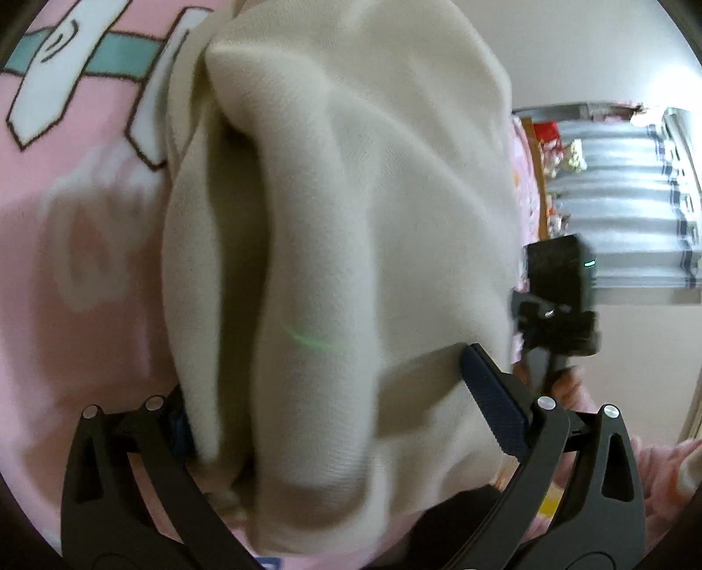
The range from the camera to the point at (x=435, y=217) is 11.0 cm.
The z-distance from the camera to the point at (x=557, y=201) is 170.5 cm.
The distance between the lens and the point at (x=453, y=342) is 11.5 cm.
